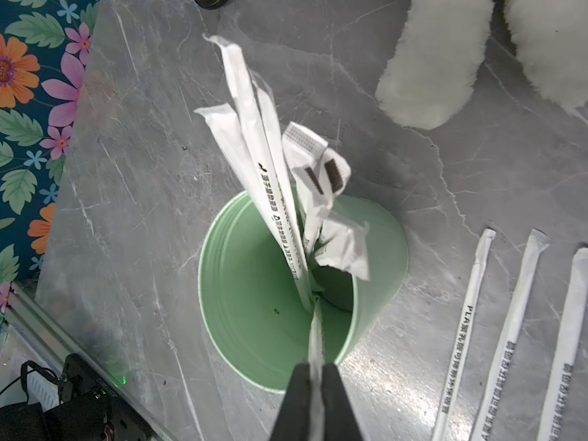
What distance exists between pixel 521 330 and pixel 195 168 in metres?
0.38

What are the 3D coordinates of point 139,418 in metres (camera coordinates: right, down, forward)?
(-0.211, 0.252, 0.445)

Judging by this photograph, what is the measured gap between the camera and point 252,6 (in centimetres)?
36.2

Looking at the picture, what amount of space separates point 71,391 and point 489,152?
2.074ft

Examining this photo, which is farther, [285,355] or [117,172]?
[117,172]

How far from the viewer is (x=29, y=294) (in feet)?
1.97

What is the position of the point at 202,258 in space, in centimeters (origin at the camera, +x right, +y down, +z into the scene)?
(-5.5, 2.1, 19.3)

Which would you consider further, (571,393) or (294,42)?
(294,42)

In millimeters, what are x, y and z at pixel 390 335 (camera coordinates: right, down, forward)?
(91, 100, 291)

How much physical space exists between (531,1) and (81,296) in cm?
64.9

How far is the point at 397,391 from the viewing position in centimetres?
28.8

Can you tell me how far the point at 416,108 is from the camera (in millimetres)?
239

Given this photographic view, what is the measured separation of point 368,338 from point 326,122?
0.676 ft

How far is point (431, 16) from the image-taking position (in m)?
0.21

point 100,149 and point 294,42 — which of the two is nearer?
point 294,42

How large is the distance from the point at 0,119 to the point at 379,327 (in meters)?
0.65

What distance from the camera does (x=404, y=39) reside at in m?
0.23

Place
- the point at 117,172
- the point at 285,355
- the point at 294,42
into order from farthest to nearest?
the point at 117,172 → the point at 294,42 → the point at 285,355

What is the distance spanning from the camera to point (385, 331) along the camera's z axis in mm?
293

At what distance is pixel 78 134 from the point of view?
20.75 inches

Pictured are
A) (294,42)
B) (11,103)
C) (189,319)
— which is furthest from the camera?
(11,103)

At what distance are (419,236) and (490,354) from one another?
0.10 meters

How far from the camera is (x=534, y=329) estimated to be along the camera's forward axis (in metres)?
0.24
